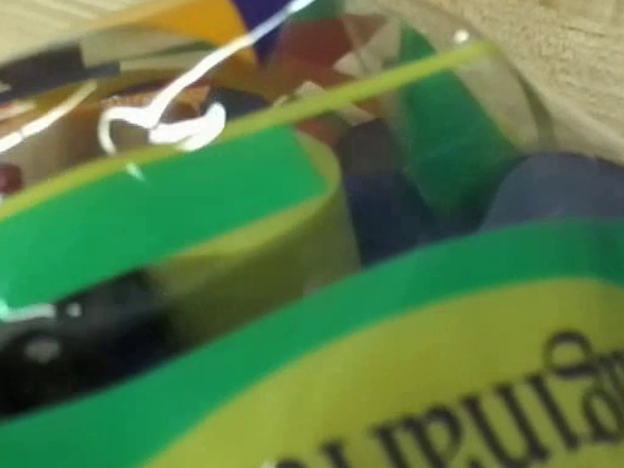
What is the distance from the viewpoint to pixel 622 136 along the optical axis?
0.941 feet

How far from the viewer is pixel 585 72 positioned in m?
0.29

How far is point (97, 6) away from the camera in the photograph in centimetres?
29.4

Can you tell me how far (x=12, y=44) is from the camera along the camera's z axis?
0.974 feet

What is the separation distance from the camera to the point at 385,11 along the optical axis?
0.29m
